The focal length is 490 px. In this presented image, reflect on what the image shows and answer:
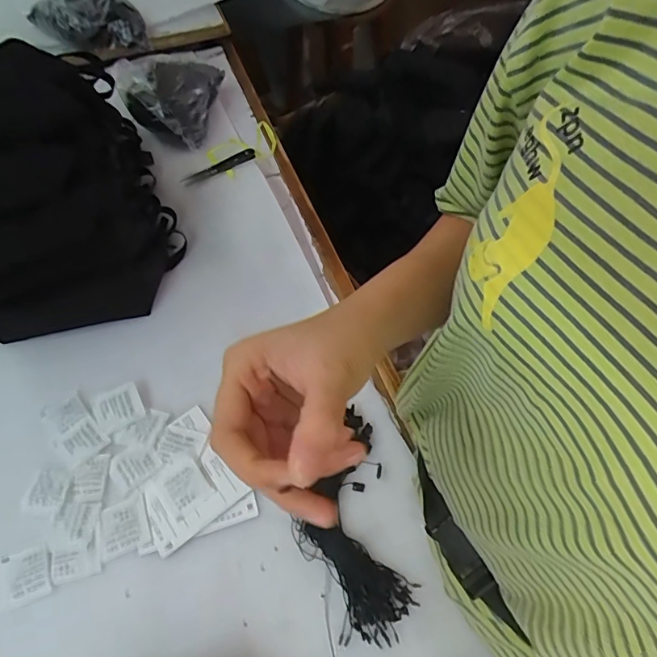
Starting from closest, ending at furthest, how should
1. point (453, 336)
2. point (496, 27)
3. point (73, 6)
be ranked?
point (453, 336) → point (73, 6) → point (496, 27)

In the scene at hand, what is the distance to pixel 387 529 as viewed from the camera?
1.305ft

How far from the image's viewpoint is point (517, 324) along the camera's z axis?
0.226 meters

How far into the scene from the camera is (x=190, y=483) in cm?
41.7

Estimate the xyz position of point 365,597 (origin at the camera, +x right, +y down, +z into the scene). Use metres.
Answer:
(0.027, 0.200, 0.361)

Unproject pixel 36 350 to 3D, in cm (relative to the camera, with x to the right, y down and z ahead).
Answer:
(-30.1, 2.3, 50.1)

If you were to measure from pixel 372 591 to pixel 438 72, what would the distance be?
966mm

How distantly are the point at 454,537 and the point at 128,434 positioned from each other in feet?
0.967

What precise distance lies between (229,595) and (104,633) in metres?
0.094

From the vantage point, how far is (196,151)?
64.4 centimetres

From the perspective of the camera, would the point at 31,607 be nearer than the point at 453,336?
No

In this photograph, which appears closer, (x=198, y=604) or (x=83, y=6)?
(x=198, y=604)

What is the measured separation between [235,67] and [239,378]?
29.27 inches

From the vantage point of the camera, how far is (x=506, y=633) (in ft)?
1.056

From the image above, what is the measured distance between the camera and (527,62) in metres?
0.246

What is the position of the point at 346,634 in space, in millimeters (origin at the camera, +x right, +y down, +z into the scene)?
(13, 224, 356)

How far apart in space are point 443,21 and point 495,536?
1112mm

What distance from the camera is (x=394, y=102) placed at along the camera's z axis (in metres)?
0.960

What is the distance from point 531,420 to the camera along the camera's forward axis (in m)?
0.240

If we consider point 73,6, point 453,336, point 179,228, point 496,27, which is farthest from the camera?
point 496,27

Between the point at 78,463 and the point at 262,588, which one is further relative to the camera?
the point at 78,463

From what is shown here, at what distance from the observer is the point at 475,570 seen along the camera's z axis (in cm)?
33.3

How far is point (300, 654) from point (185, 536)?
12.6 cm
